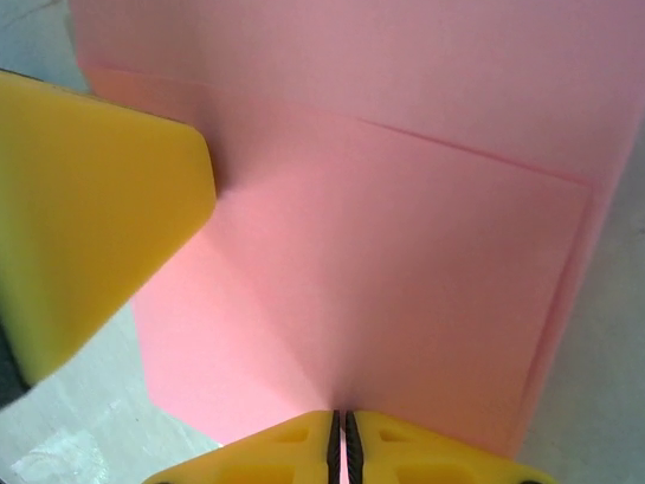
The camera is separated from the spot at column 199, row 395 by 118mm.
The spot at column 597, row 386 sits 62mm from the camera.
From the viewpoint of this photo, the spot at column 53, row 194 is 52mm away.
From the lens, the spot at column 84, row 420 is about 170mm away.
